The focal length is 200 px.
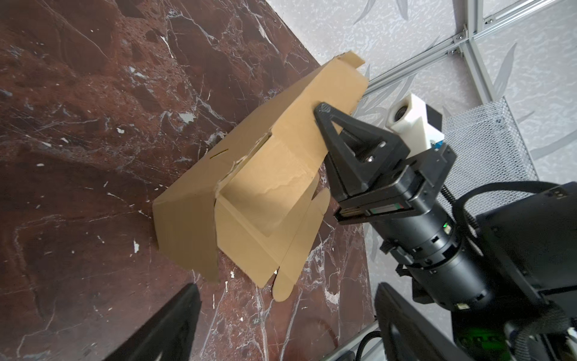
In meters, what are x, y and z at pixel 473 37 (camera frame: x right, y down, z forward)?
(0.532, -0.379, 0.579)

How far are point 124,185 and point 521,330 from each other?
1.155 ft

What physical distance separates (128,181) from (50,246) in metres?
0.071

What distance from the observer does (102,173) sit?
192 mm

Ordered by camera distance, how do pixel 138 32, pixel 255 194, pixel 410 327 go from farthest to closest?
pixel 138 32
pixel 255 194
pixel 410 327

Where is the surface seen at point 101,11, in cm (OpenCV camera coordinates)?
(-20.2, -17.0, 21.9)

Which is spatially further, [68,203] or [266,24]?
[266,24]

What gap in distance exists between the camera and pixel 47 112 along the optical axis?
0.174 metres

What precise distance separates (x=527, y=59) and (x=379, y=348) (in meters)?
0.801

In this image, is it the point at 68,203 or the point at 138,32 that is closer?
the point at 68,203

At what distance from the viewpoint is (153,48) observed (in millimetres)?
254

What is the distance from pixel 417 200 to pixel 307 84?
0.130m

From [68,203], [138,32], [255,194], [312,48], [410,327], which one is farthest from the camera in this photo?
[312,48]

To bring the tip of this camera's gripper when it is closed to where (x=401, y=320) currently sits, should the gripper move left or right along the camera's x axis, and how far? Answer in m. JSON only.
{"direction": "right", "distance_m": 0.041}

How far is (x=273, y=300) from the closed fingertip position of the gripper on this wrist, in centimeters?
25.3

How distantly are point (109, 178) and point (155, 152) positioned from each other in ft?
0.164

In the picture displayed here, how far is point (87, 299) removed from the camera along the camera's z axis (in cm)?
16.8

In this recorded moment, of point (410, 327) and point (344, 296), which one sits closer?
point (410, 327)

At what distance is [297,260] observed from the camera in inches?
14.69

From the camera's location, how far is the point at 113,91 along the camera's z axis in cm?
21.2

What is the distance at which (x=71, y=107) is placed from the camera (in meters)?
0.186

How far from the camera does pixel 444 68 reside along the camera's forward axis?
634 millimetres

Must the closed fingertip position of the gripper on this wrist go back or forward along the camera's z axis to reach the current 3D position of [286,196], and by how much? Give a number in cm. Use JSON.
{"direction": "forward", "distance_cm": 5.6}

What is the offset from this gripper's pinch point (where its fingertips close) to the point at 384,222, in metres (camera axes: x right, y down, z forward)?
(0.082, -0.016, 0.075)

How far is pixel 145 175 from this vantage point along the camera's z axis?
0.219 meters

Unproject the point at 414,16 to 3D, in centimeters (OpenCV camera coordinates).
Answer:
(35.7, -42.6, 56.6)
